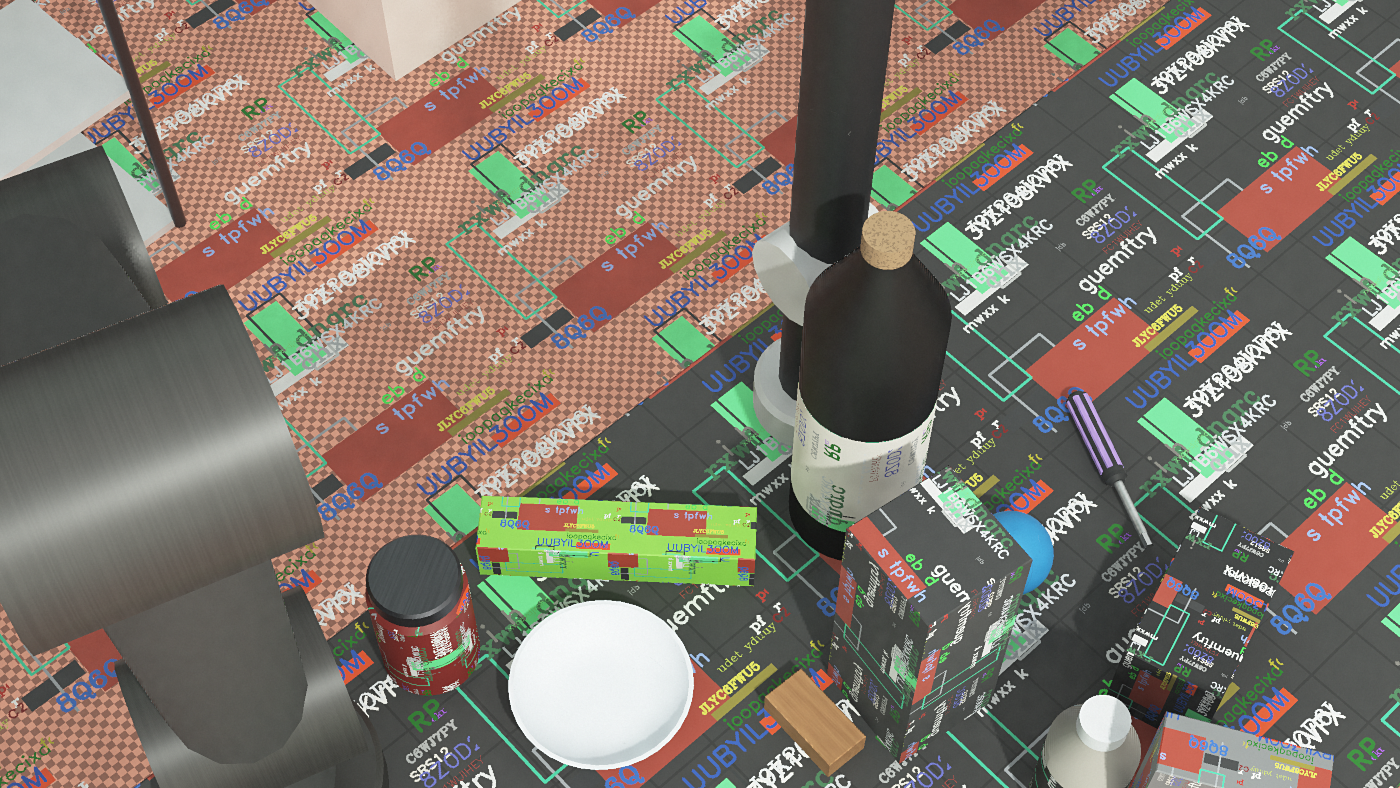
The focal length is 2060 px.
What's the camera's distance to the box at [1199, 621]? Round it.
129cm.
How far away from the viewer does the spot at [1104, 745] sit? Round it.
119cm.
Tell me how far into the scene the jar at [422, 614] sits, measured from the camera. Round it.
125cm.
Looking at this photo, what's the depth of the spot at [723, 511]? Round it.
138cm.
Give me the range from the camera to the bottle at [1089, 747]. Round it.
120cm.
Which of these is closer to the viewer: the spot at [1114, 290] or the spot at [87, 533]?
The spot at [87, 533].
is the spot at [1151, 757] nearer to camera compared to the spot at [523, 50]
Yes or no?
Yes.
